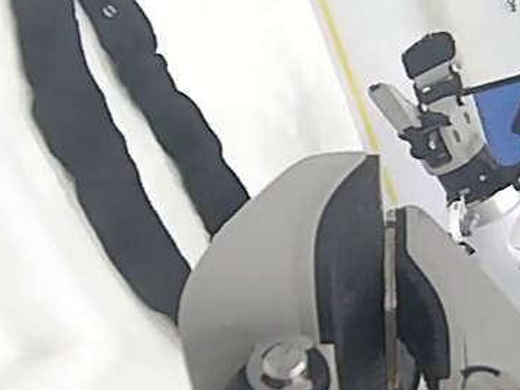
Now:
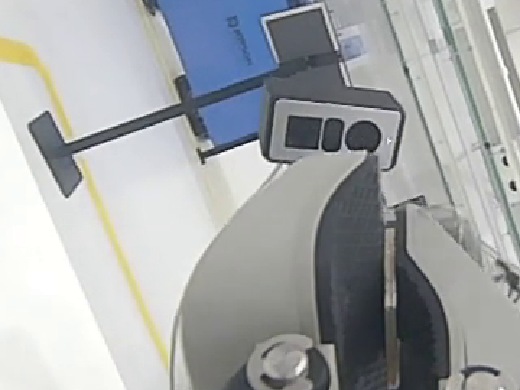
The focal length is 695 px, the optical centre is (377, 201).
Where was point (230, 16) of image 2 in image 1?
out of view
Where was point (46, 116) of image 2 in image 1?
out of view
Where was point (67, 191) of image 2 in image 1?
out of view
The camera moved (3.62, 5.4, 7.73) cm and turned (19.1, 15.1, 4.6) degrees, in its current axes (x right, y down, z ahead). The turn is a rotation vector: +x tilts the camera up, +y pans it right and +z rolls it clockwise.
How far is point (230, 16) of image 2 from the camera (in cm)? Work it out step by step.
In image 1: out of view, so can't triangulate
Depth: about 419.2 cm
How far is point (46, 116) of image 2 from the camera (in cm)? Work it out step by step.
In image 1: out of view, so can't triangulate
Depth: about 256.4 cm
